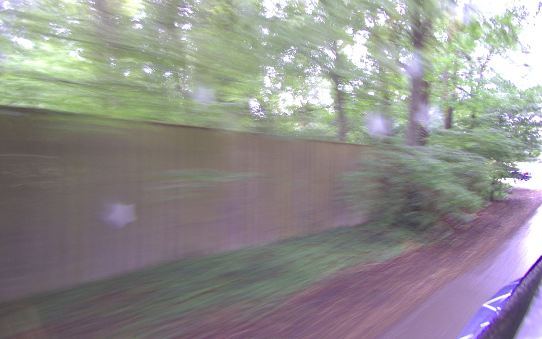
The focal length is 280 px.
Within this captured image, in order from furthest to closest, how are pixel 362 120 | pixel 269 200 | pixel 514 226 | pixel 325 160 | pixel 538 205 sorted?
pixel 362 120
pixel 538 205
pixel 514 226
pixel 325 160
pixel 269 200

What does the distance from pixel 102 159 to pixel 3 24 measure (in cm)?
218

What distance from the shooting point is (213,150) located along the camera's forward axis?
4444mm

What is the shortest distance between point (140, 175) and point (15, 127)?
4.38ft

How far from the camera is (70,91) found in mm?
2220

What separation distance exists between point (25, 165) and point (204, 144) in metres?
2.12

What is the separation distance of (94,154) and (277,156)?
2.98m

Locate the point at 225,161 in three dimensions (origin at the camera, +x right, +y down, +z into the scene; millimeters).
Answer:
(-676, -79, 4586)

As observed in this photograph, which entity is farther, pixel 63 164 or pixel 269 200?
pixel 269 200

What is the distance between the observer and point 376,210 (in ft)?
25.0

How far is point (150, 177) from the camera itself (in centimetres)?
379

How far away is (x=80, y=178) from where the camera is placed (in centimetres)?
327

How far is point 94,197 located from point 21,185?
678 mm

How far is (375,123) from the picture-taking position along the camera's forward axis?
17.3 meters

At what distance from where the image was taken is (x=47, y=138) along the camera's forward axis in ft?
10.1

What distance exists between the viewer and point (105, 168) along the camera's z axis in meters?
3.47

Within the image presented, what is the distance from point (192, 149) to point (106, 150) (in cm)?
114

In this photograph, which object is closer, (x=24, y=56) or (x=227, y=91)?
(x=24, y=56)

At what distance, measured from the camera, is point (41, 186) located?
9.98 feet

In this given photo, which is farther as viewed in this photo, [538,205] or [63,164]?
[538,205]

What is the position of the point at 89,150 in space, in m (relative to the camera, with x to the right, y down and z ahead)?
(-2.13, -0.19, 3.36)

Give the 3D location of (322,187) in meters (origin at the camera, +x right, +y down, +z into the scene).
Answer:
(1.20, 0.44, 6.12)

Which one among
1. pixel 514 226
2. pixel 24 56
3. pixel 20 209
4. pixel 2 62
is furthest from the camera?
pixel 514 226
